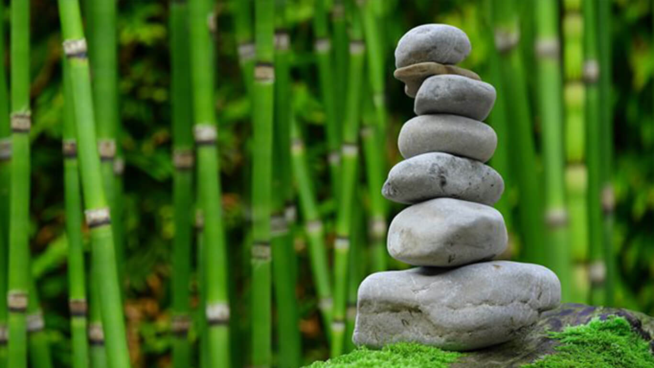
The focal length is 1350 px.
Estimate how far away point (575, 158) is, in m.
1.565
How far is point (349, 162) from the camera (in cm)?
172.2
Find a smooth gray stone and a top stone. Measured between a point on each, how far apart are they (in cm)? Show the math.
Smooth gray stone: pixel (455, 304), depth ≈ 128.0 cm
Top stone: pixel (432, 45), depth ≈ 133.0 cm
Gap in the image plane ≈ 25.0 cm
Depth gap = 133.0 - 128.0 = 5.0 cm
Total distance = sqrt(gap in the image plane^2 + depth gap^2) = sqrt(25.0^2 + 5.0^2) = 25.5 cm
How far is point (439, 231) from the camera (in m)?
1.275
